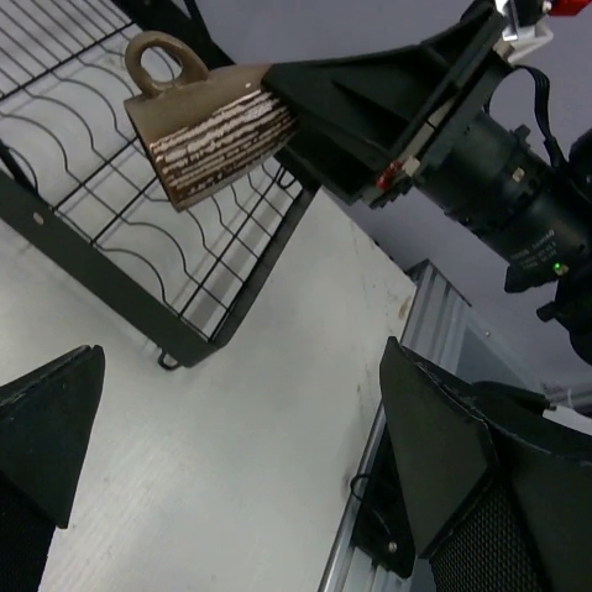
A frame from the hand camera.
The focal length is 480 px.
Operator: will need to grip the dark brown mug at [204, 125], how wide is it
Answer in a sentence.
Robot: I'd estimate 7.9 centimeters.
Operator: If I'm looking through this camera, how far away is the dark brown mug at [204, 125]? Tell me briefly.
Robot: Somewhere near 24.2 centimeters.
